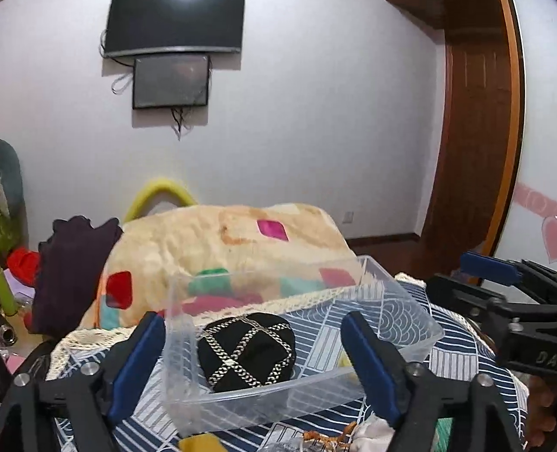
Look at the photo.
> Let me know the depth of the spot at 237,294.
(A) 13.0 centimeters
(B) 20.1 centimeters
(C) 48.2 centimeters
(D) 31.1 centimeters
(D) 31.1 centimeters
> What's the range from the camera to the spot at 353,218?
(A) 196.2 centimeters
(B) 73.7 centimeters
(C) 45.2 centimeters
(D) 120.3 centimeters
(A) 196.2 centimeters
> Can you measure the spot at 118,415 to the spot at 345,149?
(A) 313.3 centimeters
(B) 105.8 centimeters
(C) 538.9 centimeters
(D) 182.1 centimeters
(D) 182.1 centimeters
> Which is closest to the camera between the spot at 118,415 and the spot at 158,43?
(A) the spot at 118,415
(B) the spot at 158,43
(A) the spot at 118,415
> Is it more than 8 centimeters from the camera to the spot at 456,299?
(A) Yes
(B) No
(A) Yes
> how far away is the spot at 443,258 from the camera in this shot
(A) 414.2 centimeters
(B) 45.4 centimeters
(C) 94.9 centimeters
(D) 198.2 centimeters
(D) 198.2 centimeters
